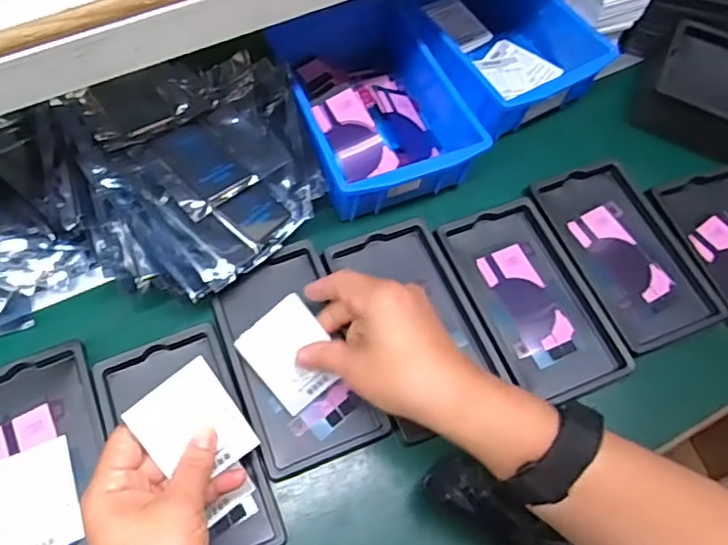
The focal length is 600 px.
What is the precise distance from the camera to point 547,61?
597 mm

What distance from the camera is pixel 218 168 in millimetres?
450

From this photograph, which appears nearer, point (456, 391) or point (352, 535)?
point (456, 391)

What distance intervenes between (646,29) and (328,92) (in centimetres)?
32.9

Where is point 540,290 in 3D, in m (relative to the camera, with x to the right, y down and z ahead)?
(0.144, 0.013, 0.521)

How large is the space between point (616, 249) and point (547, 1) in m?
0.253

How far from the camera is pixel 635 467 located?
1.225ft

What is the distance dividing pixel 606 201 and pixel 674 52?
15.6cm

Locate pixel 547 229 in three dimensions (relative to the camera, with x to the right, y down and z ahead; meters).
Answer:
(0.154, -0.039, 0.531)

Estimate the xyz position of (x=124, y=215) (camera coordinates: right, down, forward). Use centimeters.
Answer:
(-17.9, -4.2, 43.4)

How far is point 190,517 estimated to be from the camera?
0.333 m

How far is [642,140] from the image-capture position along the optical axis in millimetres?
618

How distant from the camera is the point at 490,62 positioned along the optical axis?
60.2 cm

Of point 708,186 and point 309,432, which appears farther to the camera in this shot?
point 708,186

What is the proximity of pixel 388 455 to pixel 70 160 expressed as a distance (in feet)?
1.067

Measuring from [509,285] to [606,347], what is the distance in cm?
8.5

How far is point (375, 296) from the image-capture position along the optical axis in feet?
1.273

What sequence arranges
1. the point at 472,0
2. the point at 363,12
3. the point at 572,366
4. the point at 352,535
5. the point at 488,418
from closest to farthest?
1. the point at 488,418
2. the point at 352,535
3. the point at 572,366
4. the point at 363,12
5. the point at 472,0

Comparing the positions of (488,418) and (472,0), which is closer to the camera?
(488,418)

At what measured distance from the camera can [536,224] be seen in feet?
1.745

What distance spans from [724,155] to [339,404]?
0.432 m

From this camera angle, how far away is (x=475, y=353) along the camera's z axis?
487 mm

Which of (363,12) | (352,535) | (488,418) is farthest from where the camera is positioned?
(363,12)
